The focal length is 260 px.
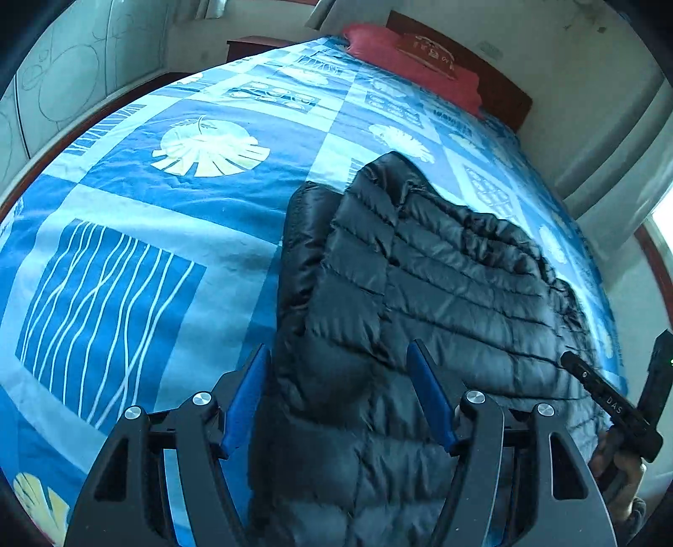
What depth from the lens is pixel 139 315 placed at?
0.141m

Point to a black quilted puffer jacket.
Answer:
[420, 294]

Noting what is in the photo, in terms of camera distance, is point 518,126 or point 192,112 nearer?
point 192,112

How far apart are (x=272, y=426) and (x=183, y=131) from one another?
1.094 ft

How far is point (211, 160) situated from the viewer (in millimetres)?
230

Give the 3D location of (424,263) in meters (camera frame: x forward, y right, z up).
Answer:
(0.195, 0.067, 0.015)

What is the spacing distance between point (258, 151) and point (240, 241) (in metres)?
0.136

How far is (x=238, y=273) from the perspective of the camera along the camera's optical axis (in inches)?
7.30

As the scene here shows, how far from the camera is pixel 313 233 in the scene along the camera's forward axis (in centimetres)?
16.9

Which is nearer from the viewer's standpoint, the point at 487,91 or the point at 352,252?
the point at 352,252

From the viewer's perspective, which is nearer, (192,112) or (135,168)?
(135,168)

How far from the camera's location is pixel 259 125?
29.5 centimetres

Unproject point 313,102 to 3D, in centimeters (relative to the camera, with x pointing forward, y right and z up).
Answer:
(40.0, -5.0, 34.1)

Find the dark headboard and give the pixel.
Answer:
(500, 84)

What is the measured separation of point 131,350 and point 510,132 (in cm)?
195.7

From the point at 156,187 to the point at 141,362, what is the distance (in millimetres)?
163

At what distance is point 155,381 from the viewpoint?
127mm

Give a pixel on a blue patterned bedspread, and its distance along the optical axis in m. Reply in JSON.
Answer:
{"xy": [168, 235], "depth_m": 0.176}

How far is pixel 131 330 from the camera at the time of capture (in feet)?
0.439

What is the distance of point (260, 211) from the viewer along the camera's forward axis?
22.0cm
